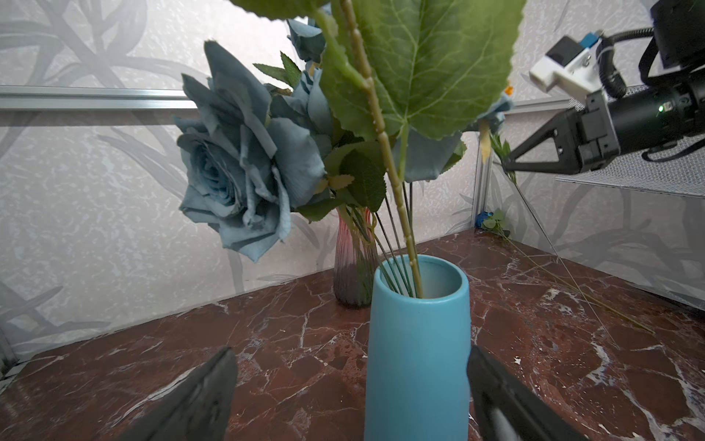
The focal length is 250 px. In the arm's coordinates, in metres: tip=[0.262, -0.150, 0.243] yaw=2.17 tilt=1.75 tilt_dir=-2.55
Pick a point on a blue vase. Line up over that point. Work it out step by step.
Blue vase: at (418, 344)
Spot straight below the gripper: below the picture
Error right in the picture: about 0.042 m
Error up in the picture: about 0.058 m
Picture right, in the arm's axes = (cos(yaw), sin(yaw)) = (cos(2.17), sin(2.17)) = (-0.564, 0.826)
Picture up, in the arm's axes = (-sin(yaw), cos(yaw)) = (-0.826, -0.564)
Move = error right * picture right + error up * picture up = 0.042 * (-0.564, 0.826) + 0.058 * (-0.826, -0.564) = (-0.072, 0.002) m
New position = tip + move = (0.262, -0.150) + (-0.072, 0.002) = (0.190, -0.148) m
Length of the move = sqrt((-0.072)^2 + 0.002^2) = 0.072 m
Lined up before moving (within 0.02 m)? 0.072 >= 0.02, so no
